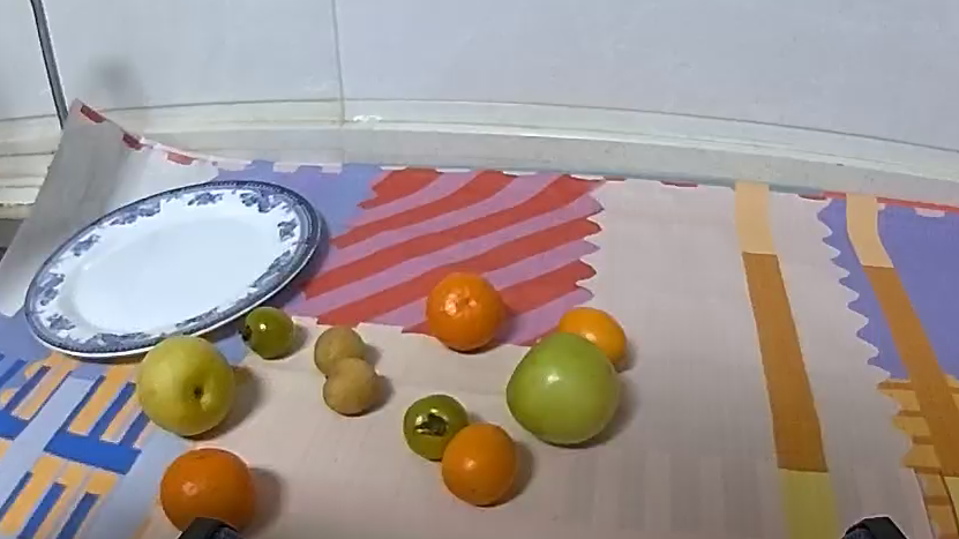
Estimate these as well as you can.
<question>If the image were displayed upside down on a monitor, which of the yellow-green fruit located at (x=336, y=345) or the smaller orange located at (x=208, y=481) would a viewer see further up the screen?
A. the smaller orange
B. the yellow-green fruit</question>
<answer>A</answer>
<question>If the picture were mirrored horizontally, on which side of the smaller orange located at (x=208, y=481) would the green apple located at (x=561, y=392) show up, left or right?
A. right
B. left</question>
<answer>B</answer>
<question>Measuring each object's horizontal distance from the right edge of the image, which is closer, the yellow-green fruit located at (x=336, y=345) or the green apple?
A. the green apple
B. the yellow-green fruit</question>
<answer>A</answer>
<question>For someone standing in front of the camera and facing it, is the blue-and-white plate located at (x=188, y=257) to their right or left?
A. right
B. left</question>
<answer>A</answer>
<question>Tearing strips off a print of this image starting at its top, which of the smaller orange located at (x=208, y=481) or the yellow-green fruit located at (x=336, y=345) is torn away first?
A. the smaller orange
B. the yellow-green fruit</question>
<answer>B</answer>
